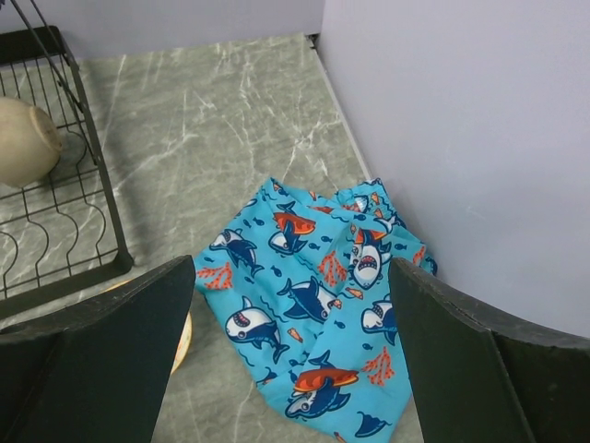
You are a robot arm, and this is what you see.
Straight-line range from the fingertips to the beige bowl at (29, 137): 44.2 cm.
